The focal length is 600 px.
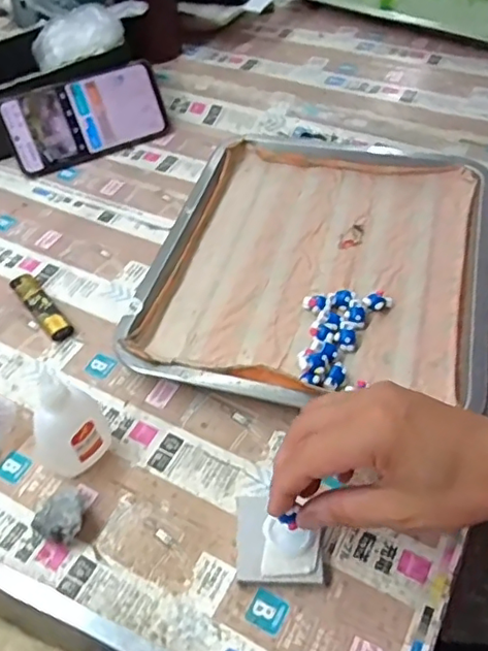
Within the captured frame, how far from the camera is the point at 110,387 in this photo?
1.437ft

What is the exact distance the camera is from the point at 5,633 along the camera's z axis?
0.320 meters

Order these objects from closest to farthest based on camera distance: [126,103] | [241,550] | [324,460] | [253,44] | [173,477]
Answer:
[324,460] < [241,550] < [173,477] < [126,103] < [253,44]

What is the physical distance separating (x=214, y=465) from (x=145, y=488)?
0.046 metres

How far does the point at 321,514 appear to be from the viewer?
0.318 m

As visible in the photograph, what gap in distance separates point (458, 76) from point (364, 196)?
195mm

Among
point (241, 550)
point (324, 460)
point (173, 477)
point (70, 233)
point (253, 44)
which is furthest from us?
point (253, 44)

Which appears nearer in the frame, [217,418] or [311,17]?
[217,418]

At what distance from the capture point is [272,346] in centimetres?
45.3

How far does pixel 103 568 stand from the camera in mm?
348

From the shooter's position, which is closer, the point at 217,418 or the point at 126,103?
the point at 217,418

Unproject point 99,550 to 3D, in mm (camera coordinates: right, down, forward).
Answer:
(-86, 135, 355)

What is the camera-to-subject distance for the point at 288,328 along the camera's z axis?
0.467 meters

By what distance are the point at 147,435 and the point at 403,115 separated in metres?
0.406

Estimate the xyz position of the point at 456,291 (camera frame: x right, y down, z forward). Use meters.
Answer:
(0.165, -0.026, 0.473)

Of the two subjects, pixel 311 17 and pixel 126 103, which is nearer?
pixel 126 103

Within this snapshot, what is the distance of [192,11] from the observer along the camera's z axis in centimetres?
69.4

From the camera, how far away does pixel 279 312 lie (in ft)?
1.571

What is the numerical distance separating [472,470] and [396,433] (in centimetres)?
3.8

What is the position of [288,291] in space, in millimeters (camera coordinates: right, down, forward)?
(36, -27, 487)

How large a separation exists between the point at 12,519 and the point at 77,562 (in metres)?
0.053

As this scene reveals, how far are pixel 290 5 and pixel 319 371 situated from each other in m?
0.540

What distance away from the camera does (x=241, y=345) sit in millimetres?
451
